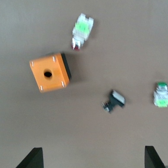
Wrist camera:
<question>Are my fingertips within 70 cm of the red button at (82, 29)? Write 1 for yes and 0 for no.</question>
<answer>1</answer>
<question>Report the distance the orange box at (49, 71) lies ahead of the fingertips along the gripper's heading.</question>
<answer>26.4 cm</answer>
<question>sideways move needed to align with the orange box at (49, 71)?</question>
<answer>12.7 cm to the left</answer>
